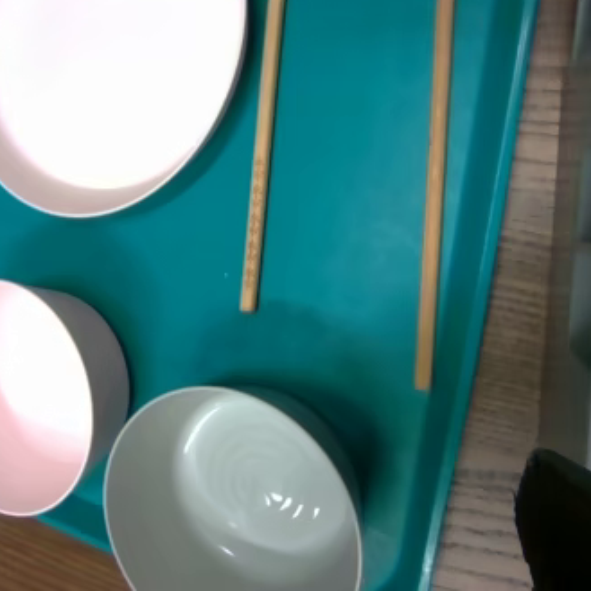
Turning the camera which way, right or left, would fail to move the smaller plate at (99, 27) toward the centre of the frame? right
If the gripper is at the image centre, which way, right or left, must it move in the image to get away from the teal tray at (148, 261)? right
